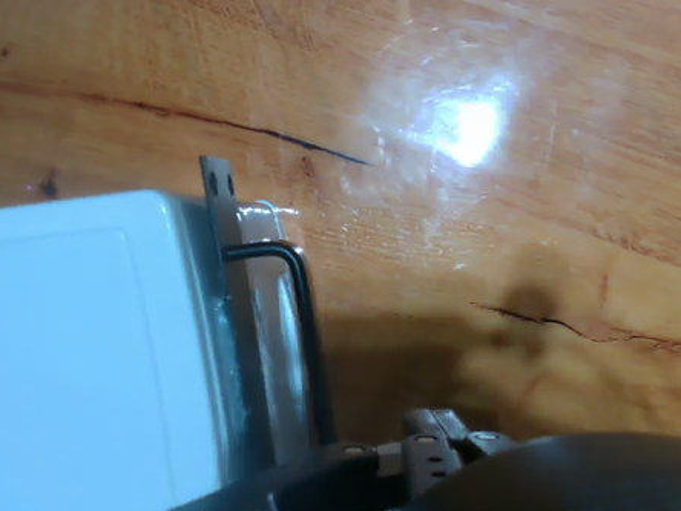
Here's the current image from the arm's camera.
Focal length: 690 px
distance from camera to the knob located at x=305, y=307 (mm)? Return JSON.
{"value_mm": 251}
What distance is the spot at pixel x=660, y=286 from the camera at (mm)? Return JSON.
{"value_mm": 402}
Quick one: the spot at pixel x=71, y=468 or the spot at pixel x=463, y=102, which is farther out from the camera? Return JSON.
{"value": "spot at pixel x=463, y=102"}
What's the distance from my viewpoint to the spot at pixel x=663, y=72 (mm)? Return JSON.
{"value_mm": 395}
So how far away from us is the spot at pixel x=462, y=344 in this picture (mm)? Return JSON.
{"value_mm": 413}
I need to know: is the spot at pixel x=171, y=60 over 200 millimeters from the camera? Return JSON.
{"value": true}
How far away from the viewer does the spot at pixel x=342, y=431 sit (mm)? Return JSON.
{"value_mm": 422}
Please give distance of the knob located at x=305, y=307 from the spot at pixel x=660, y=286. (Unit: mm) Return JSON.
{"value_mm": 245}
